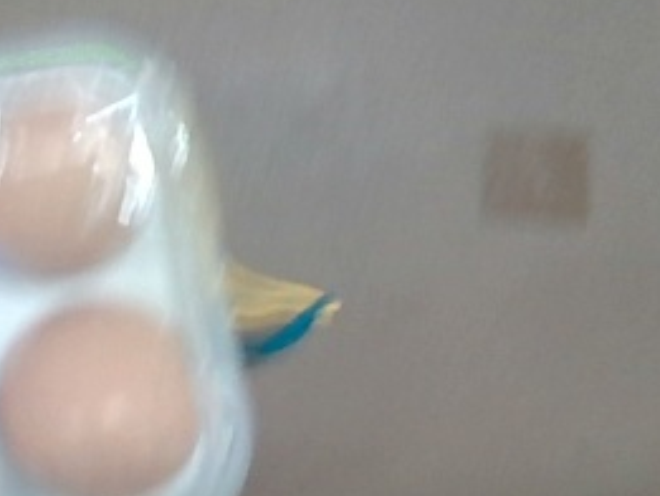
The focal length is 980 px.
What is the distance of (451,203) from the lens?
257 millimetres

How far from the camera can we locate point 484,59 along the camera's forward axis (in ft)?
0.86

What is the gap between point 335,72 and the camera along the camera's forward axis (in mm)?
250

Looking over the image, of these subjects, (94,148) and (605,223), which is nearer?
(94,148)

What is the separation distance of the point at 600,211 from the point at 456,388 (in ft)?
0.20

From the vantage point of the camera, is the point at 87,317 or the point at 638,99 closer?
the point at 87,317

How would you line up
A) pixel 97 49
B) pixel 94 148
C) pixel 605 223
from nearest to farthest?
pixel 94 148, pixel 97 49, pixel 605 223

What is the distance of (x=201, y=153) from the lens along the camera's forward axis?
0.24 meters

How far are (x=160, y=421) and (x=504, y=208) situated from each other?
0.12 metres

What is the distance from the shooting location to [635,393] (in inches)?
10.60

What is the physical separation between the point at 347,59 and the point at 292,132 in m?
0.02

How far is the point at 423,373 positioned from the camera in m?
0.25

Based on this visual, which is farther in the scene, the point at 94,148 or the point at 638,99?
the point at 638,99

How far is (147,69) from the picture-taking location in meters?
0.24

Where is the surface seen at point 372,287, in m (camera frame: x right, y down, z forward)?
(0.010, 0.010, 0.249)

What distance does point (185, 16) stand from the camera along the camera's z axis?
240 millimetres

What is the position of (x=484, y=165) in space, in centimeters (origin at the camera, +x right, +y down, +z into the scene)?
(3.8, -2.1, 26.1)

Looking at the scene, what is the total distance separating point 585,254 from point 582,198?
0.047 ft

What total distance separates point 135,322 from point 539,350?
0.12 meters

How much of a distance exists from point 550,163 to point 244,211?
82 mm

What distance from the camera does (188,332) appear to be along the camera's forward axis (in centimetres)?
19.6

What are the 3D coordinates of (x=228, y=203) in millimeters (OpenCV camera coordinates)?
(-25, -11, 240)

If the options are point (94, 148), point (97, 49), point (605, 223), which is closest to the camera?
point (94, 148)
